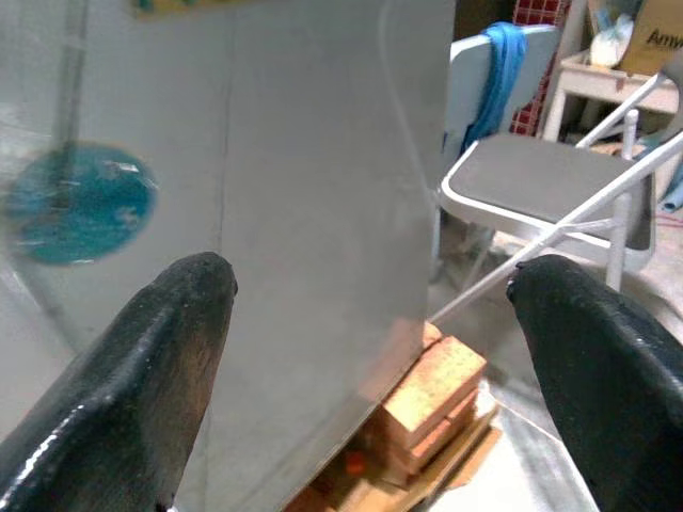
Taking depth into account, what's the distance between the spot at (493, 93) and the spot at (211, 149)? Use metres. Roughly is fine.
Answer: 0.85 metres.
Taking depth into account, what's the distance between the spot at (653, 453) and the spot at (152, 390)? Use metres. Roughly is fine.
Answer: 0.07 metres.
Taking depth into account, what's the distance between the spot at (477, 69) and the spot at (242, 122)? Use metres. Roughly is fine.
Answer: 0.76 metres.
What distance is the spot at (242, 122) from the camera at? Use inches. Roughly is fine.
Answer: 10 inches.
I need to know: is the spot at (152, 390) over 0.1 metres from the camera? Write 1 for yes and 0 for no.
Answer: 0
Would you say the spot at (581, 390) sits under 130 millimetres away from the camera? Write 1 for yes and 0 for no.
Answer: 1
